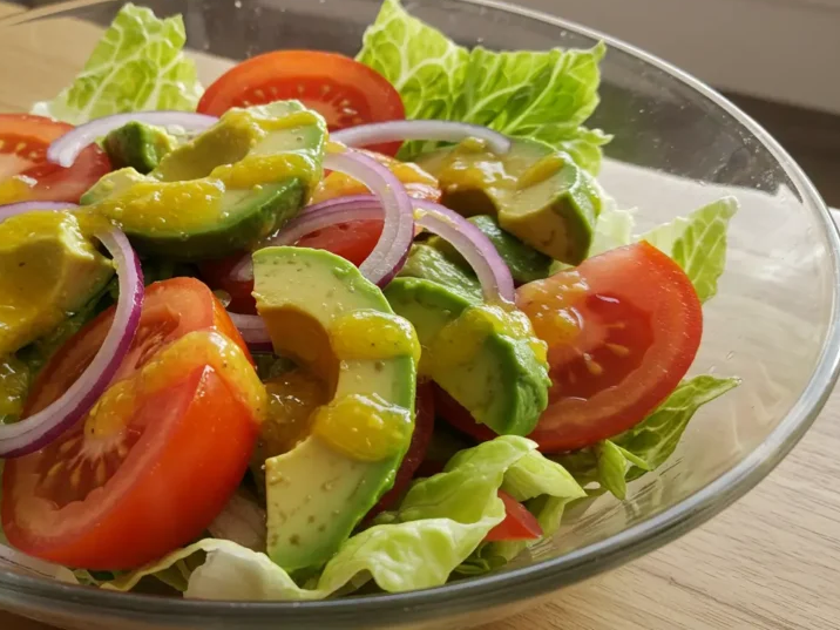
The depth at the avocado chunk at pixel x=354, y=408 is 299 mm.
Seen from the camera, the tomato wedge at pixel x=139, y=441 lies at a depth of 302 mm.
By my estimate, point x=350, y=169 is 379 mm from the camera.
The salad lies at roughly 328 mm from the camera.
From where the picture was taken, point x=532, y=368 is about 326 mm away.
The photo places point x=576, y=406 at a depth of 345 mm.
